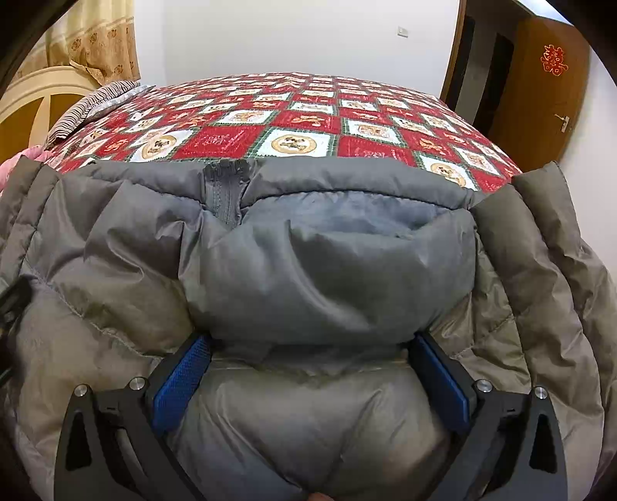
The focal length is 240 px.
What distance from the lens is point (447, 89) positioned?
53.08 inches

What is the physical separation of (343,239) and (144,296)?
0.292 ft

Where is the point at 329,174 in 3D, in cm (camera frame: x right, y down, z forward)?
(0.9, -4.3, 10.5)

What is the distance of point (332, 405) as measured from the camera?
7.6cm

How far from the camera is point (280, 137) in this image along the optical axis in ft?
0.833

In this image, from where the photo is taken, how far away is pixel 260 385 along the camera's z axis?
0.084 metres

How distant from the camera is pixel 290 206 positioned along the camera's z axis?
10.0cm

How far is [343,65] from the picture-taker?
4.434ft

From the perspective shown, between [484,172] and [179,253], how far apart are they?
392 mm

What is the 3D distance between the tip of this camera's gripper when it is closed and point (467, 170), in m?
0.307

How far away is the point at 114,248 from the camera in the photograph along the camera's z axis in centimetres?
8.0

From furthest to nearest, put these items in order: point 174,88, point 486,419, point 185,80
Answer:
point 185,80 > point 174,88 > point 486,419

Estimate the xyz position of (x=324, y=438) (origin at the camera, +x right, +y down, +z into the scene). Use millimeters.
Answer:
(5, 63, 69)

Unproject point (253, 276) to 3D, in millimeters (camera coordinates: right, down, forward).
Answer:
(-19, 4, 77)

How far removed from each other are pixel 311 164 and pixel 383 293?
0.233ft

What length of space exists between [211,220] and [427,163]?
0.271 meters

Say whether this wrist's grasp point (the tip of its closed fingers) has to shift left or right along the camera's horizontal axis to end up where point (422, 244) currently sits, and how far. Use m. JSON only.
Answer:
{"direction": "right", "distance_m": 0.041}

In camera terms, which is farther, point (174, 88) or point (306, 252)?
point (174, 88)

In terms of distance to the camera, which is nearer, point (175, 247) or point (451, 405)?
point (451, 405)

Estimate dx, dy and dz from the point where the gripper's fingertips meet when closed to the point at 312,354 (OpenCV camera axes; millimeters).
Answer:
(-1, 0, -38)

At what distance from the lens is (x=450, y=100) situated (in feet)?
8.003

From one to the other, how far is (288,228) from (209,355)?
0.068 meters

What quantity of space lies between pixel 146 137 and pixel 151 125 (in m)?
0.075

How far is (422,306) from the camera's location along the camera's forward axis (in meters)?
0.086

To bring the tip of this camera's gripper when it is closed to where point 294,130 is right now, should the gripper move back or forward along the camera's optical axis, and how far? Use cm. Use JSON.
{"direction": "forward", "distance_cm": 14.3}

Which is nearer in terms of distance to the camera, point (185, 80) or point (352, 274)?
point (352, 274)

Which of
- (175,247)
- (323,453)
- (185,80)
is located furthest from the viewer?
(185,80)
